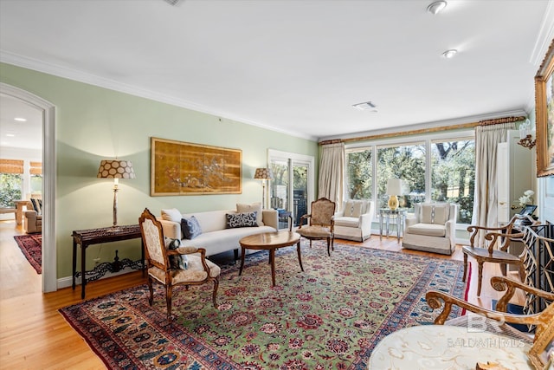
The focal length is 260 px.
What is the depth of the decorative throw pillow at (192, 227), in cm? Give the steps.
Endpoints: (191, 215), (190, 239)
Real size ~ 33.5 cm
Size in pixels = sqrt((191 - 190)**2 + (239 - 215)**2) = 24 px
Distance = focal length * real size / size in pixels = 260 * 33.5 / 24 = 362.9 cm
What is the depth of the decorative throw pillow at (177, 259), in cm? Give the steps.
Endpoints: (173, 238), (180, 269)
Real size ~ 30.2 cm
Size in pixels = sqrt((180 - 173)**2 + (269 - 238)**2) = 32 px
Distance = focal length * real size / size in pixels = 260 * 30.2 / 32 = 245.4 cm
